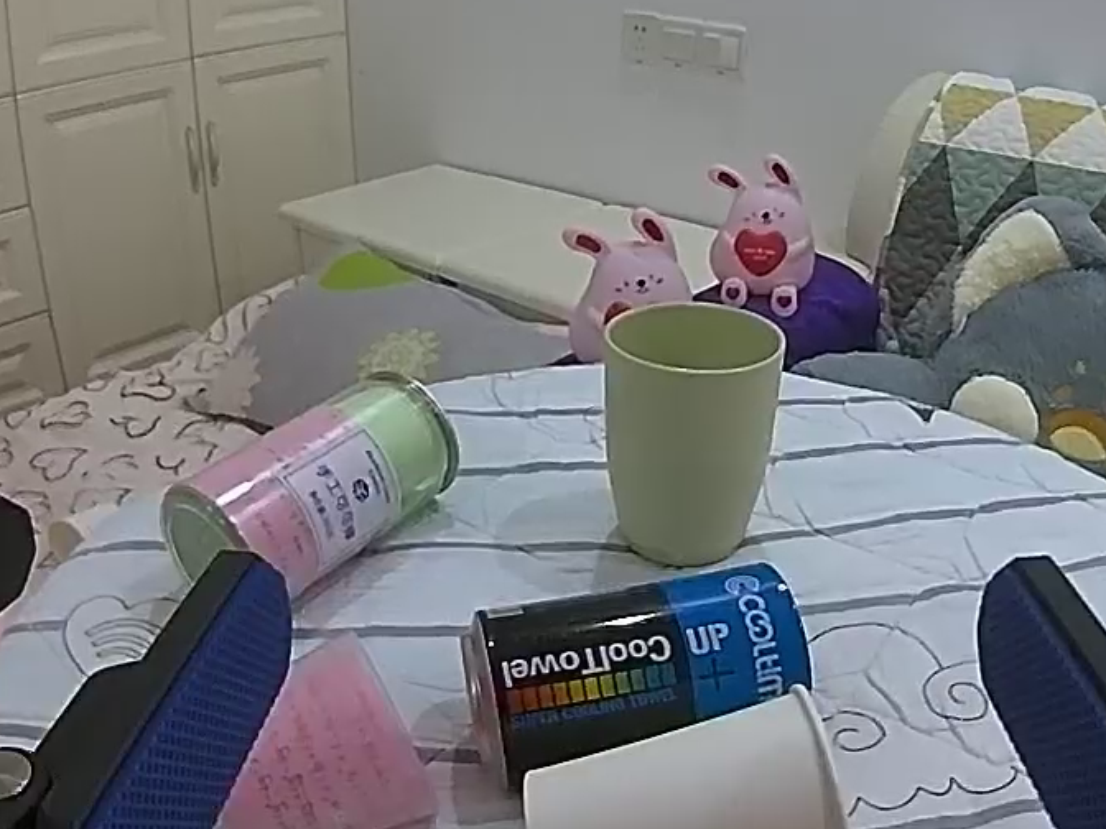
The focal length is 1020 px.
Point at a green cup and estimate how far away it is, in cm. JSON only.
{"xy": [706, 477], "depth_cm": 43.5}
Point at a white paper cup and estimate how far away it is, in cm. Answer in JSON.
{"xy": [715, 818], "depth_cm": 25.3}
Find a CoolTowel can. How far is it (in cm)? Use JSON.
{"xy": [560, 678], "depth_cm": 31.1}
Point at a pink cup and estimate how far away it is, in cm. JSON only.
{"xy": [331, 773], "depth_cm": 27.8}
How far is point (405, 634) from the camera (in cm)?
40.2
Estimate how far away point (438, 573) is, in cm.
44.2
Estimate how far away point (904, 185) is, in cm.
119.8
